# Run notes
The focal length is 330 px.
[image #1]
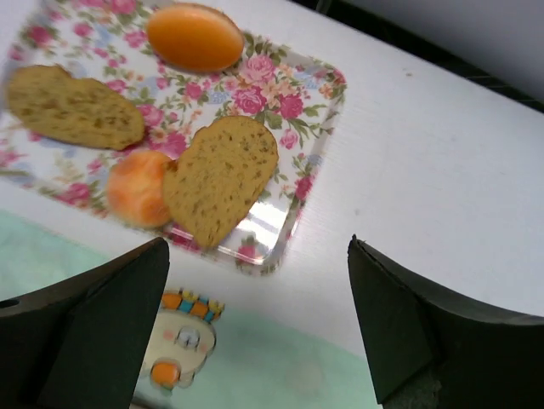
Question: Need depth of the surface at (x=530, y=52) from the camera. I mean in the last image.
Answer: 0.317 metres

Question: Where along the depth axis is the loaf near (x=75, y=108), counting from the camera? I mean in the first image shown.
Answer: 0.274 metres

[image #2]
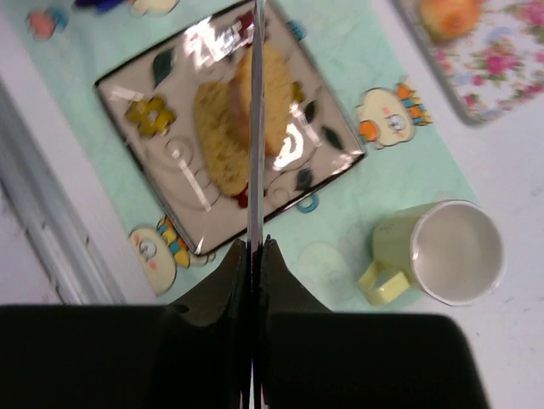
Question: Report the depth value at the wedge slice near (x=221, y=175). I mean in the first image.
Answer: 0.272 metres

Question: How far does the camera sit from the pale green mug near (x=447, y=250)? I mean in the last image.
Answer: 0.274 metres

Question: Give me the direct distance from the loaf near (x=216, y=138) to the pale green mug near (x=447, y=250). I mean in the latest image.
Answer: 0.230 metres

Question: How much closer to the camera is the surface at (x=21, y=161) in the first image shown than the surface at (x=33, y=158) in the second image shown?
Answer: 0.046 metres

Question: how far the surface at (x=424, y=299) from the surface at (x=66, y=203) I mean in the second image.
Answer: 0.401 metres

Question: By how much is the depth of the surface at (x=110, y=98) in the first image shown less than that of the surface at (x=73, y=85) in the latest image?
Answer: 0.077 metres

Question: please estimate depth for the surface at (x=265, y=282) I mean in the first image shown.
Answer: 0.309 metres

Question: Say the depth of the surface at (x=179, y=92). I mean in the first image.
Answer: 0.316 metres

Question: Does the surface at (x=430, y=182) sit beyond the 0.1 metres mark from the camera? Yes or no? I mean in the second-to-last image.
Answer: yes

